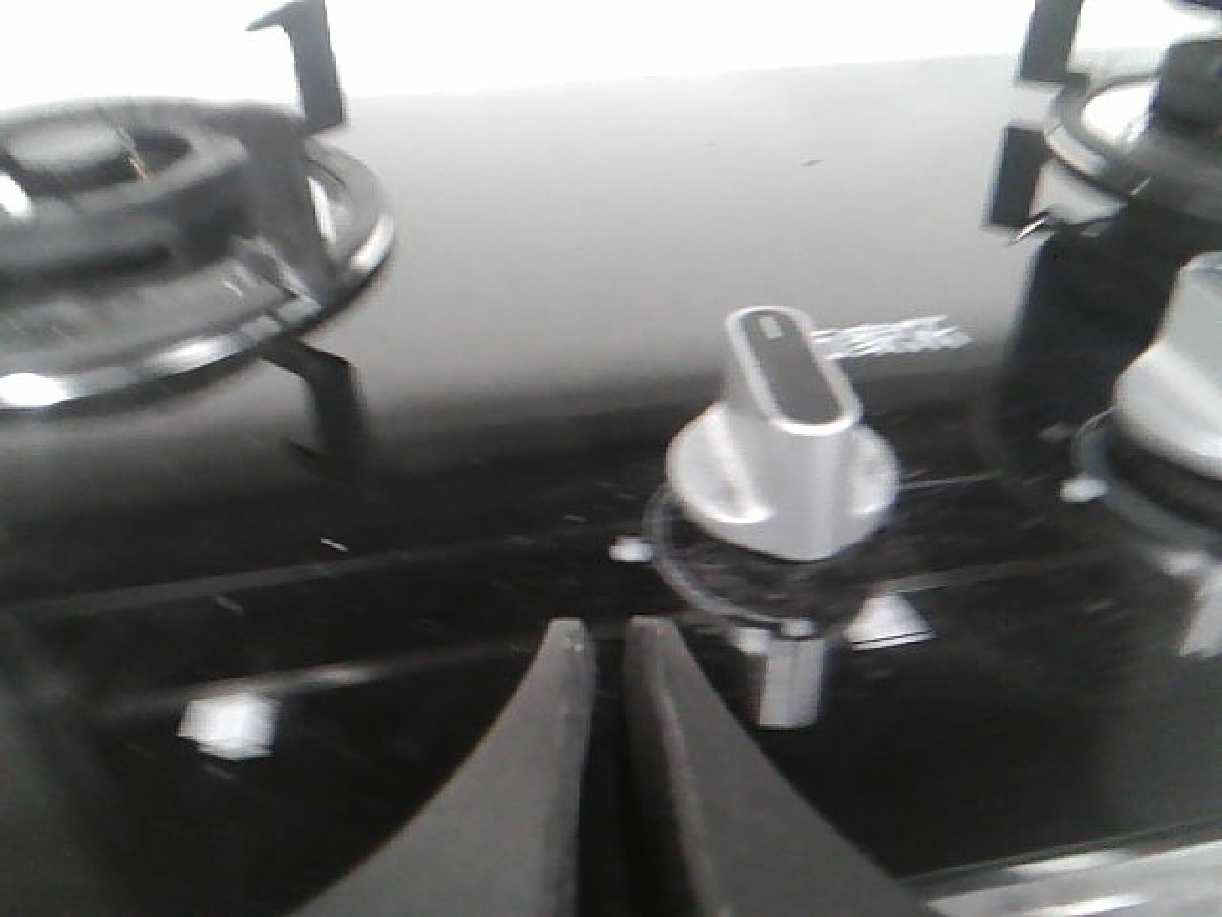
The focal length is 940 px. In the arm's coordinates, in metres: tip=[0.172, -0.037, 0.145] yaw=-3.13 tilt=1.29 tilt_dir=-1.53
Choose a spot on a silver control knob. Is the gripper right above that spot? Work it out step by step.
Silver control knob: pixel (778, 469)
Spot straight below the gripper: (619, 855)
Gap right in the image ~ 0.029 m
Gap up in the image ~ 0.054 m
Image right, in the arm's axes = (cos(yaw), sin(yaw)) = (cos(-3.13), sin(-3.13)) = (-1.000, -0.012)
Image up, in the arm's axes = (-sin(yaw), cos(yaw)) = (0.012, -1.000)
Move = gap right * image right + gap up * image up = 0.029 * (-1.000, -0.012) + 0.054 * (0.012, -1.000) = (-0.028, -0.054) m
Target = tip + move = (0.172, -0.037) + (-0.028, -0.054) = (0.144, -0.091) m
Distance to move = sqrt((-0.028)**2 + (-0.054)**2) = 0.061 m
Lined up (within 0.02 m)? 0.061 >= 0.02, so no
